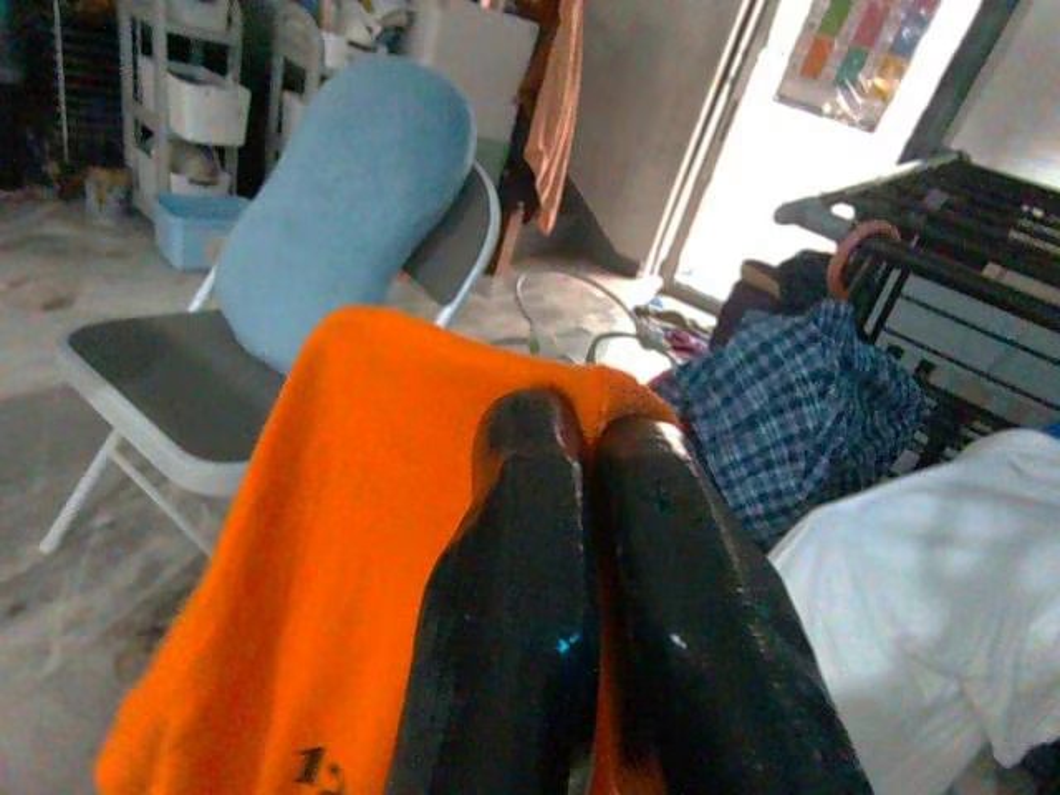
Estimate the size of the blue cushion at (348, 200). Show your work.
Actual size ≈ 46.3 cm
Opposite edges: (250, 349), (434, 72)
Size in the image = √((434 − 250)² + (349 − 72)²) = 333 px
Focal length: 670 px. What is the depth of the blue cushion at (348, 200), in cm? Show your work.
Depth = focal length × actual size / size in the image = 670 × 46.3 / 333 = 93.2 cm
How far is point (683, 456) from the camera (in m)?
0.078
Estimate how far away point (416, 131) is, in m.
0.888
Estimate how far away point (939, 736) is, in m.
0.630
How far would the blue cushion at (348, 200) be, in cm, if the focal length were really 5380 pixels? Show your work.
Depth = focal length × actual size / size in the image = 5380 × 46.3 / 333 = 748.0 cm
